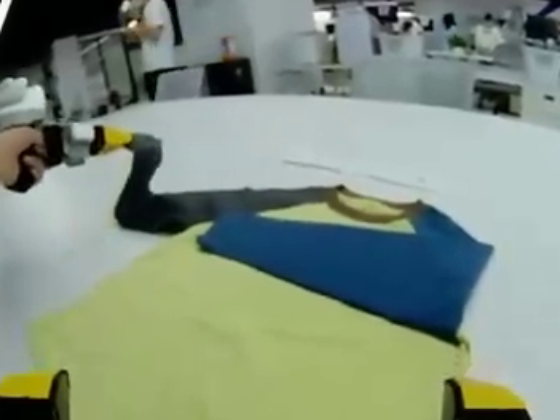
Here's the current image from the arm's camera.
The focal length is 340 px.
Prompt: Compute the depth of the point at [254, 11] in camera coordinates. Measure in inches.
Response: 105.2 in.

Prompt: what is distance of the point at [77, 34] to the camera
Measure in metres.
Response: 4.167 m.

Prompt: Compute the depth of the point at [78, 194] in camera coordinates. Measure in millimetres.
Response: 631 mm.

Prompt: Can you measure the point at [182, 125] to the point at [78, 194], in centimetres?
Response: 47.3 cm.

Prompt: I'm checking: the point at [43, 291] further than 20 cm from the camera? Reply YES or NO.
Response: YES.

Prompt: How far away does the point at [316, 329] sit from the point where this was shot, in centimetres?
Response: 26.0 cm.

